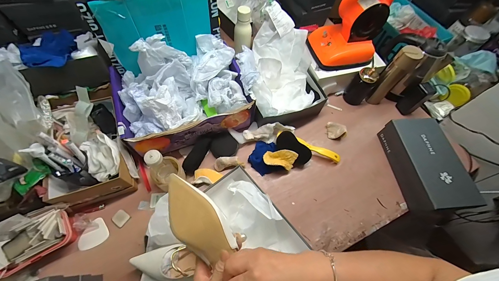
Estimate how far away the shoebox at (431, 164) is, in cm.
68.6
